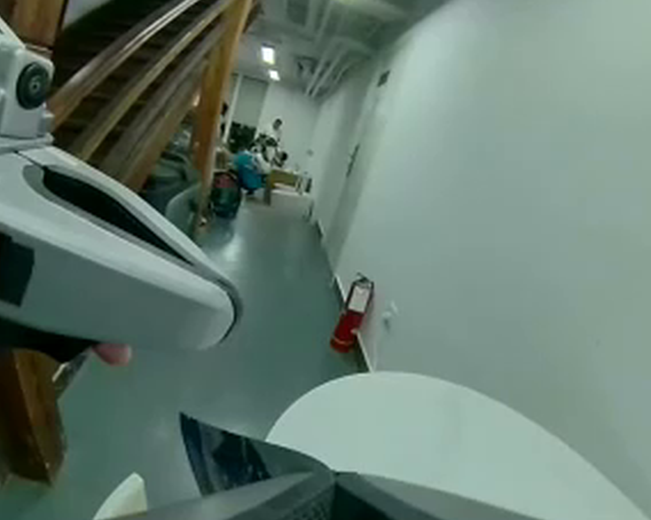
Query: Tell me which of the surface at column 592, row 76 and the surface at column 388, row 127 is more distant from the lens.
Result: The surface at column 388, row 127.
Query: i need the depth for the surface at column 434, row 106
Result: Approx. 69.0 inches.
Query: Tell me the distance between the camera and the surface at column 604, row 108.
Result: Approx. 27.1 inches.
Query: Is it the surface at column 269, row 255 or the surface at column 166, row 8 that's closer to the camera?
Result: The surface at column 166, row 8.
